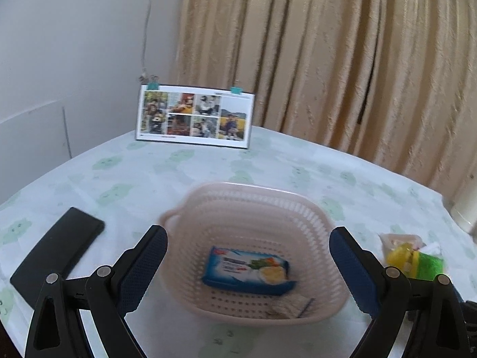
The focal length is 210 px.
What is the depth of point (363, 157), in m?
0.953
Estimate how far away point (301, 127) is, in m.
1.014
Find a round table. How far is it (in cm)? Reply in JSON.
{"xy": [117, 175], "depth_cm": 33.4}
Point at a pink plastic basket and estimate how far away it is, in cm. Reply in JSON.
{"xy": [192, 213], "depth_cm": 22.0}
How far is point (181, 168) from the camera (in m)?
0.398
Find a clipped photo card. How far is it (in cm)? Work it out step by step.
Location: (194, 117)
Edges: (192, 144), (197, 87)
Span in the image = √((197 - 192)² + (144 - 87)²) = 57 px
Actual span ≈ 14.2 cm
Distance = focal length × actual span / span in the image = 210 × 14.2 / 57 = 52.3 cm
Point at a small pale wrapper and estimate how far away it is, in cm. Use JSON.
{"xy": [289, 307], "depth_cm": 16.2}
